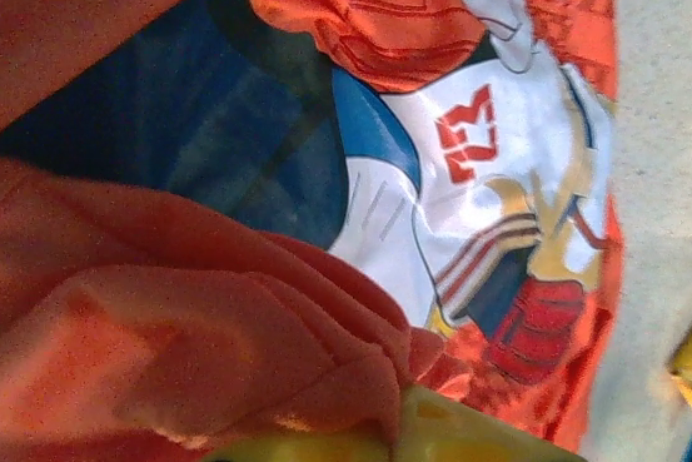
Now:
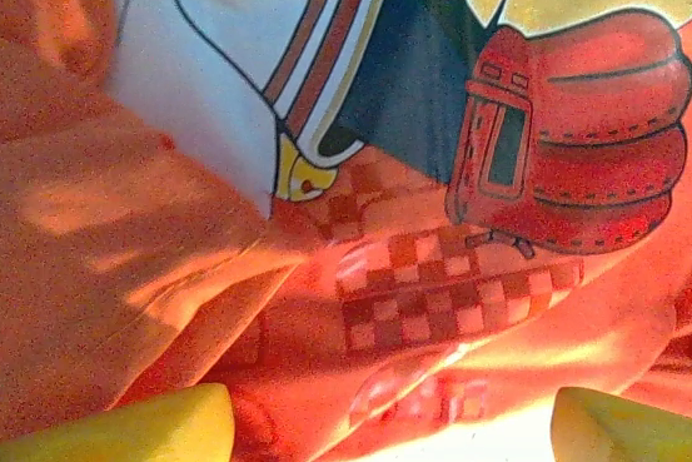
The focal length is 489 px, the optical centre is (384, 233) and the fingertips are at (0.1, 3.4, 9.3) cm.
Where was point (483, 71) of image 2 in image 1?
[520, 293]
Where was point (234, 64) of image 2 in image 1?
[425, 261]
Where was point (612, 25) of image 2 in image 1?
[566, 284]
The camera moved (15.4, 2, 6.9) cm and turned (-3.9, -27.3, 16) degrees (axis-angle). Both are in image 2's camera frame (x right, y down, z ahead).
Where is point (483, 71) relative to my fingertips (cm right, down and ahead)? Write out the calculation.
Same point in image 1: (520, 293)
Lens distortion: small
Corrected for the turn = (520, 293) rotated by (3.9, 27.3, -16) degrees = (844, 181)
Parallax in x = 844 - 483 = 361 px
Pixels from centre = 844 - 384 = 460 px
Depth = (focal length × move right - pixels from centre × move ahead) / parallax = (489 × 15.4 - 460 × 6.9) / 361 = (7530.6 - 3174) / 361 = 4356.6 / 361 = 12.1 cm
Right of the camera = (x - centre x) × depth / focal length = (483 - 384) × 12.1 / 489 = 2.4 cm
Down from the camera = (y - centre y) × depth / focal length = (71 - 233) × 12.1 / 489 = -4.0 cm
From the fingertips = (right, down, depth) - fingertips = (2.4, -4.0, 12.1) - (0.1, 3.4, 9.3) = (2.3, -7.4, 2.8) cm
If I closed now, would that point be between the fingertips? no
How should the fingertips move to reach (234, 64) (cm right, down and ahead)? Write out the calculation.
Same point in image 1: (425, 261)
Lens distortion: small
Corrected for the turn = (425, 261) rotated by (3.9, 27.3, -16) degrees = (690, 178)
Parallax in x = 690 - 234 = 456 px
Pixels from centre = 690 - 384 = 306 px
Depth = (focal length × move right - pixels from centre × move ahead) / parallax = (489 × 15.4 - 306 × 6.9) / 456 = (7530.6 - 2111.4) / 456 = 5419.2 / 456 = 11.9 cm
Right of the camera = (x - centre x) × depth / focal length = (234 - 384) × 11.9 / 489 = -3.7 cm
Down from the camera = (y - centre y) × depth / focal length = (64 - 233) × 11.9 / 489 = -4.1 cm
From the fingertips = (right, down, depth) - fingertips = (-3.7, -4.1, 11.9) - (0.1, 3.4, 9.3) = (-3.8, -7.5, 2.6) cm
If I closed now, would that point be between the fingertips? no
